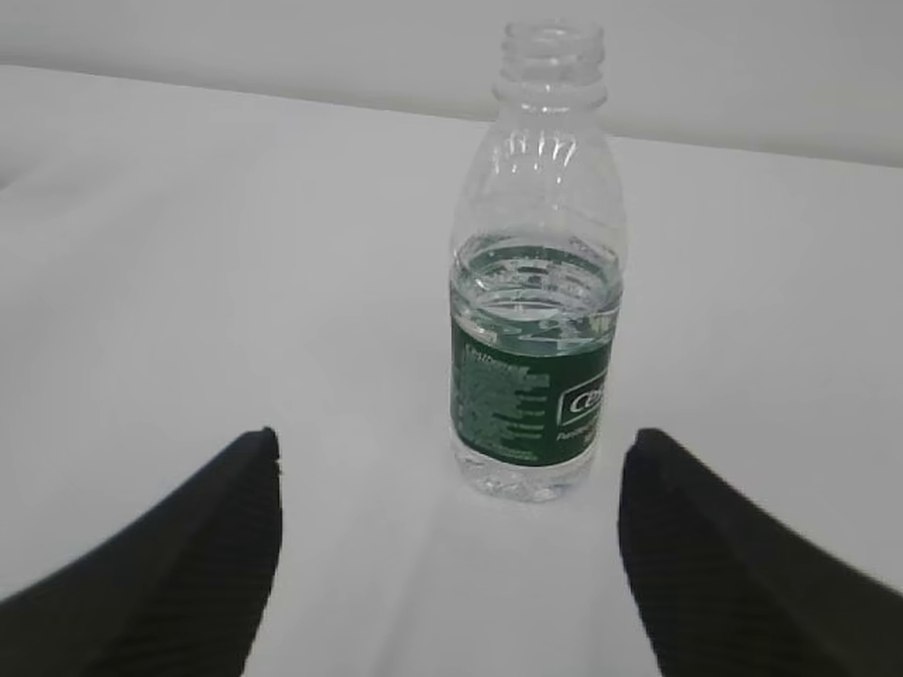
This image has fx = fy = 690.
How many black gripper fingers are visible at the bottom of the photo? Two gripper fingers.
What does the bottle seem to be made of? It seems to be made of clear plastic.
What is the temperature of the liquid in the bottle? I can't tell the liquid's temperature from the photo.
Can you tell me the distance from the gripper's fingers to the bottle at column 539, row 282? 11.9 centimetres
